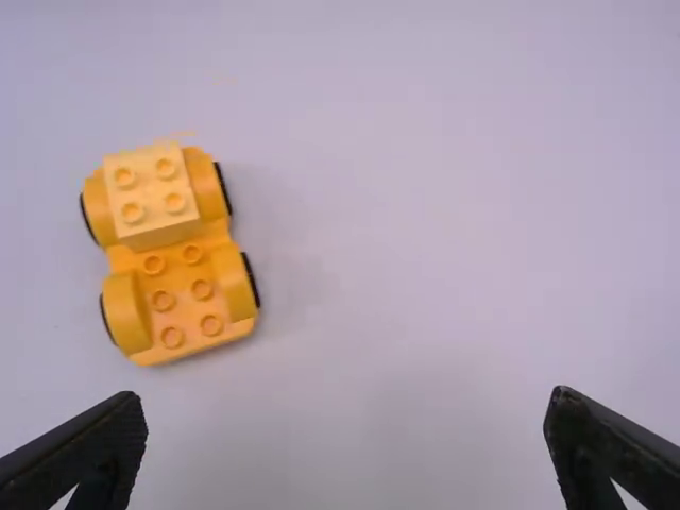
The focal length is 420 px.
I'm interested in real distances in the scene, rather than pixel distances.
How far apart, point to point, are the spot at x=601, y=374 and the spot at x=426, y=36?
22.9 cm.
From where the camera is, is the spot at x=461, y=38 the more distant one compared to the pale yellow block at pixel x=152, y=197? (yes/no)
Yes.
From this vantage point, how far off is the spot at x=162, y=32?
24.3 cm.
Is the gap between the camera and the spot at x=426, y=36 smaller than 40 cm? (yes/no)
Yes.
